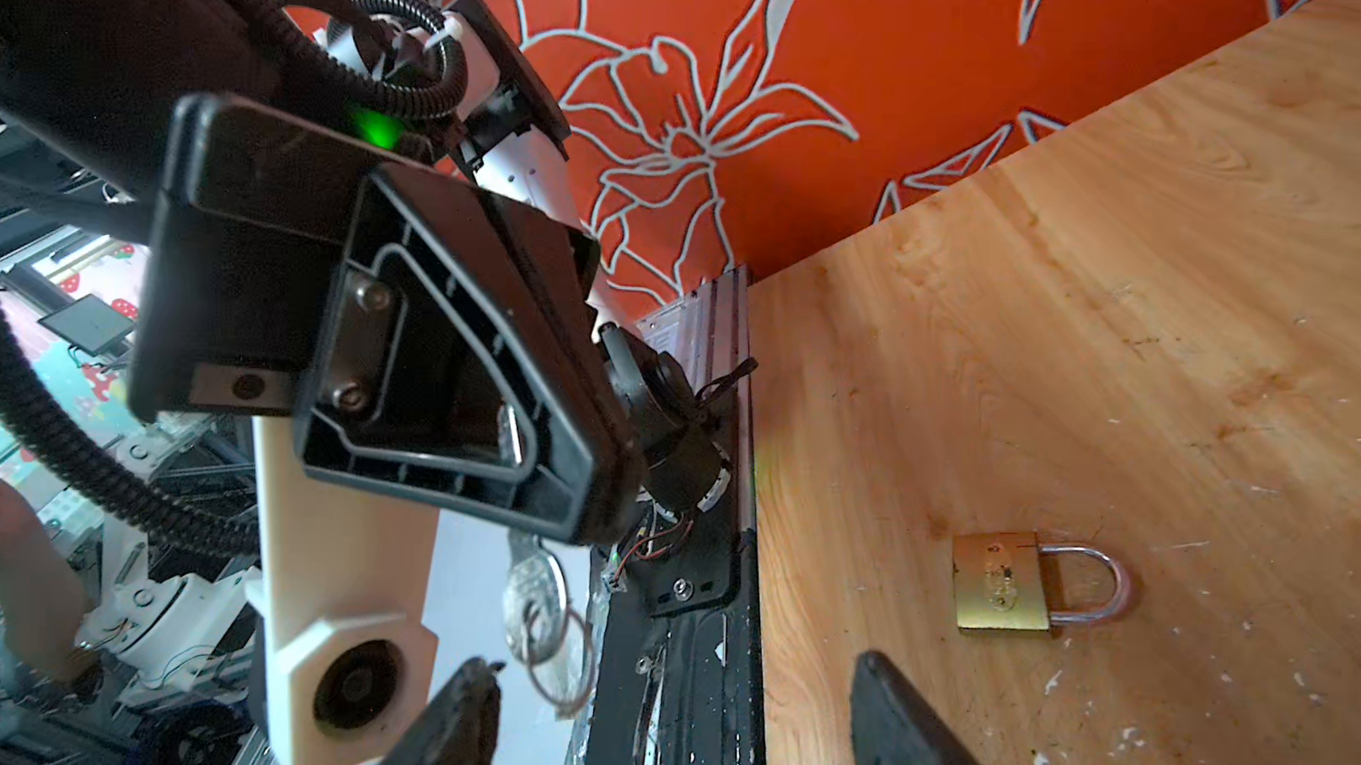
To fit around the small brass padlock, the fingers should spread 0.037 m.
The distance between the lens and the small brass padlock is 0.272 m.
